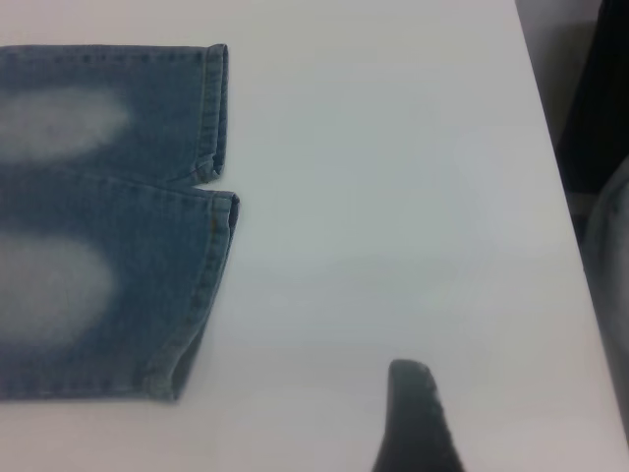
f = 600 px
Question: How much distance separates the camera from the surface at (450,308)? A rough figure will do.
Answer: Depth: 43 cm.

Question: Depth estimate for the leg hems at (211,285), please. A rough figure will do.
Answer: Close to 45 cm.

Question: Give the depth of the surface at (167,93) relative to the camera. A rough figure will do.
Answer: The depth is 55 cm.

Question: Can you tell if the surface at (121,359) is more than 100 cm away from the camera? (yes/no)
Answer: no

